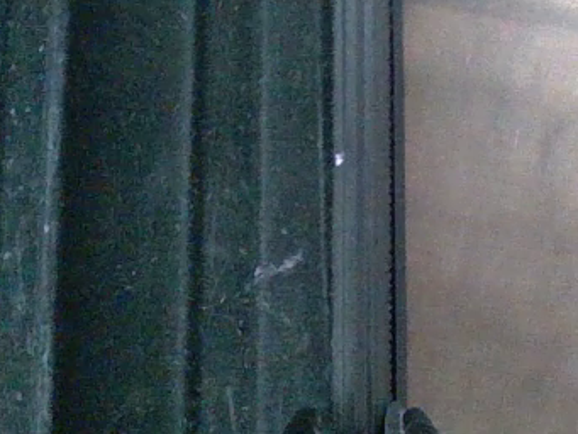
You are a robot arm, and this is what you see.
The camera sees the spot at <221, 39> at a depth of 12 centimeters.
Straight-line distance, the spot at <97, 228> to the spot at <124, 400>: 3 centimeters.
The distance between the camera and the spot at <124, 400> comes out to 12 centimeters.
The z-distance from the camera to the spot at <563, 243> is 11 centimeters.
